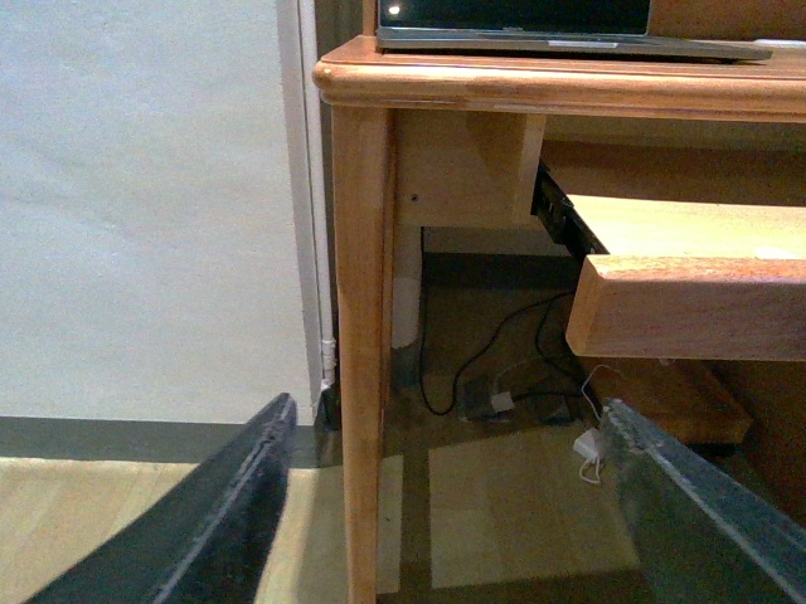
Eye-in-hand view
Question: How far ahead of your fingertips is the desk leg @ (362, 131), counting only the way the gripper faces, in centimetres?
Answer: ~28.3 cm

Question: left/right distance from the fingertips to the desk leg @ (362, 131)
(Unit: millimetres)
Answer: Left 36 mm

